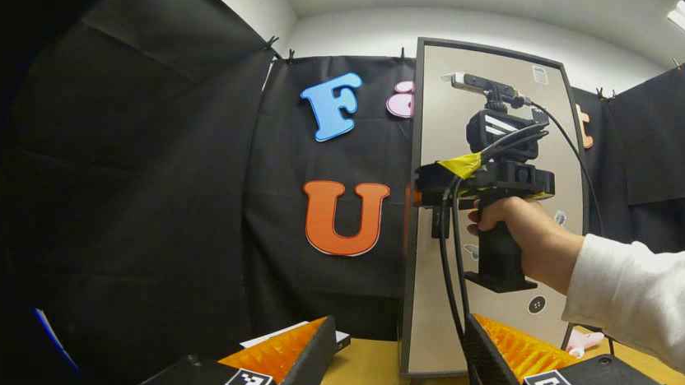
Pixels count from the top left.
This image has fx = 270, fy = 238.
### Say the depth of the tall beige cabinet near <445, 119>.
It's about 45 cm away.

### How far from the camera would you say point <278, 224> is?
I'd say 91 cm.

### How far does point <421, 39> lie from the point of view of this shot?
Maybe 50 cm.

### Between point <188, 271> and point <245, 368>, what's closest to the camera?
Closer: point <245, 368>

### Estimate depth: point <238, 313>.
It's 82 cm away.

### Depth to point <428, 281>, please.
Its depth is about 41 cm.

